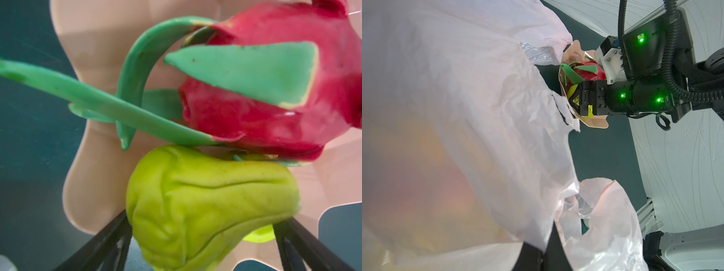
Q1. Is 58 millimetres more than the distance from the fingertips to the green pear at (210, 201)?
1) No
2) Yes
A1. 2) Yes

